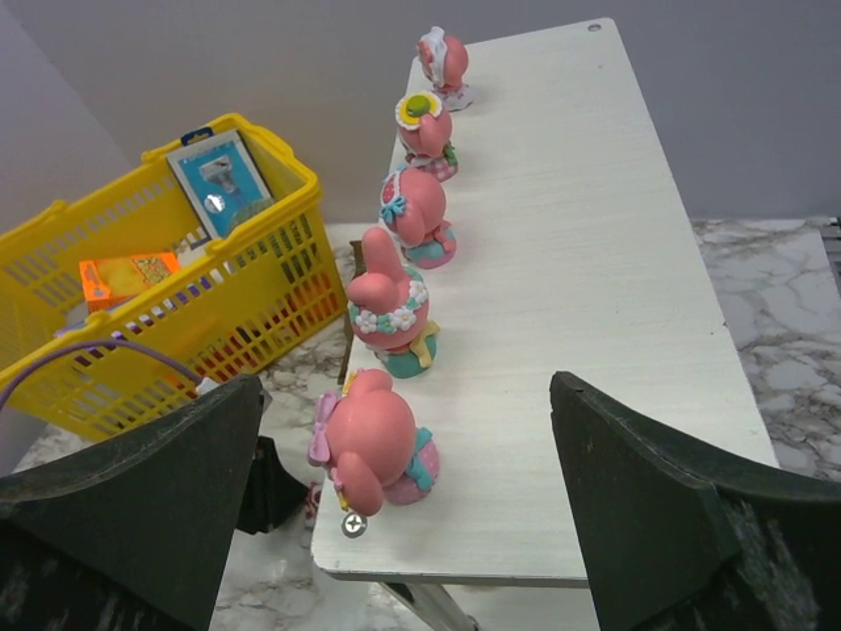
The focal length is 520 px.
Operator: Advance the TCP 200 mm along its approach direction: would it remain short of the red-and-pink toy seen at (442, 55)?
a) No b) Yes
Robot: b
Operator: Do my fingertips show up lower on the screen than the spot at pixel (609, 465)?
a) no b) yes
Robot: a
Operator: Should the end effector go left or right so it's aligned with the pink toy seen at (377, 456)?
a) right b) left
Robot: b
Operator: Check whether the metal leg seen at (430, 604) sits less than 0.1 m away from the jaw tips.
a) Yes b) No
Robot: b
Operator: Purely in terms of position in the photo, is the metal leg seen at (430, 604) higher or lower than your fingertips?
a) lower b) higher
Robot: a
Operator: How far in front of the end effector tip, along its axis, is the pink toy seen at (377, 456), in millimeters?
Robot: 6 mm.
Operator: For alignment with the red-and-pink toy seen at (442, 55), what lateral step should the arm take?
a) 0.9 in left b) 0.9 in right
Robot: b
